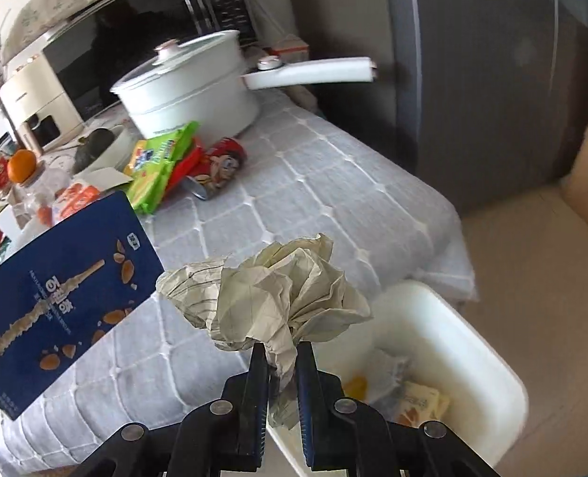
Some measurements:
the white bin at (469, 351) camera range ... 25.7cm.
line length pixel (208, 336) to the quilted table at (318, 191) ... 20.6cm.
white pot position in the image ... (191, 87)
